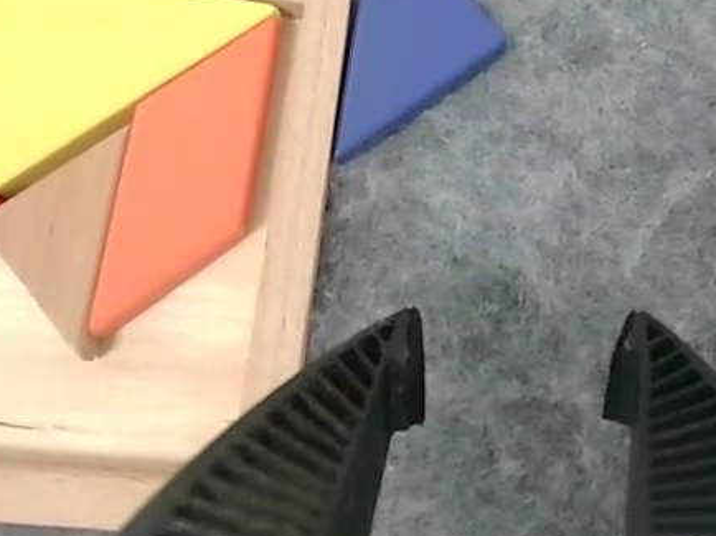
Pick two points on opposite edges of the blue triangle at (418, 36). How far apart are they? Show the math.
Actual size: about 3.5 cm
Edge pixels: (352, 25), (504, 51)
Apparent size = sqrt((504 - 352)^2 + (51 - 25)^2) = 154 px
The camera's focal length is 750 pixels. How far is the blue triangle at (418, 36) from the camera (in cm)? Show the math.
Depth = focal length * actual size / apparent size = 750 * 3.5 / 154 = 17.0 cm
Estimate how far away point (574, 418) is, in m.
0.16
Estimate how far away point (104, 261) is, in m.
0.15
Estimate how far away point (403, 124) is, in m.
0.17
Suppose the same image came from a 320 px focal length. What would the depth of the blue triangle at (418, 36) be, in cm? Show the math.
Depth = focal length * actual size / apparent size = 320 * 3.5 / 154 = 7.3 cm
